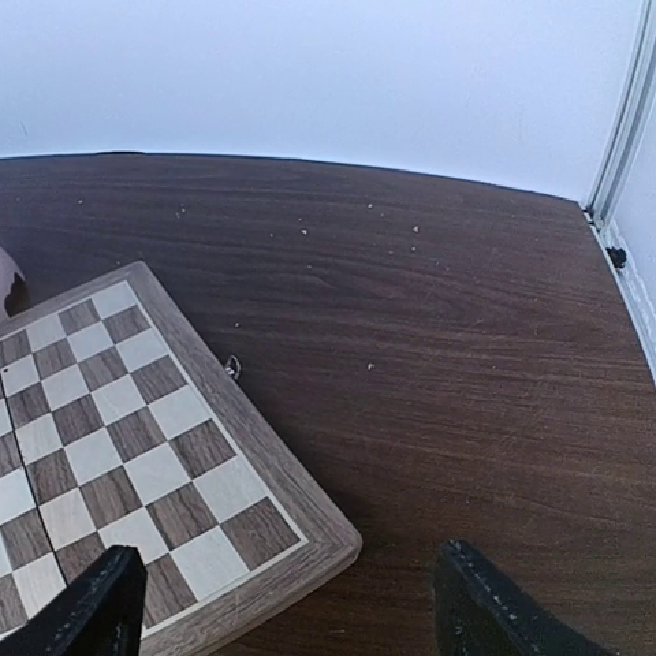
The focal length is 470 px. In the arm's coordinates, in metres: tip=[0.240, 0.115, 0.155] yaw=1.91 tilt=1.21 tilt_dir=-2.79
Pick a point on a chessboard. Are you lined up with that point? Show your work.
Chessboard: at (88, 427)
Spot straight below the gripper: (298, 643)
Gap right in the picture ≈ -0.126 m
Gap up in the picture ≈ 0.118 m
Picture right, in the arm's axes = (cos(yaw), sin(yaw)) = (cos(1.91), sin(1.91)) = (-0.333, 0.943)
Picture up, in the arm's axes = (-sin(yaw), cos(yaw)) = (-0.943, -0.333)
Move = gap right × picture right + gap up × picture up = -0.126 × (-0.333, 0.943) + 0.118 × (-0.943, -0.333) = (-0.069, -0.158) m
Target = tip + move = (0.240, 0.115) + (-0.069, -0.158) = (0.171, -0.043) m
Length of the move = √((-0.069)² + (-0.158)²) = 0.172 m
Lined up (within 0.02 m)? 0.172 ≥ 0.02, so no
